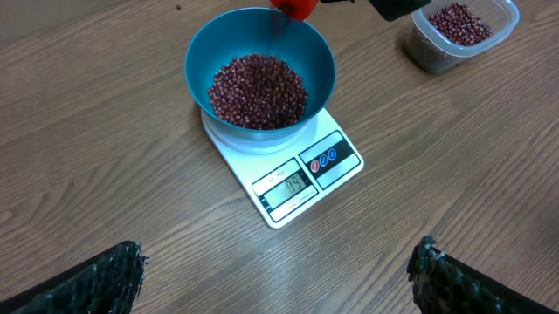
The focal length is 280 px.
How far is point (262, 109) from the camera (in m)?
0.345
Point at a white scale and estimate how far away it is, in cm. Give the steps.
Pixel: (290, 169)
Edge pixels: (235, 173), (326, 111)
Apparent span = sqrt((326 - 235)^2 + (173 - 111)^2) = 110 px
Real span ≈ 15.0 cm
Distance from the camera = focal length * real span / apparent span = 280 * 15.0 / 110 = 38.2 cm
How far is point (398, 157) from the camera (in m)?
0.401
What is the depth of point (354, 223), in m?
0.360
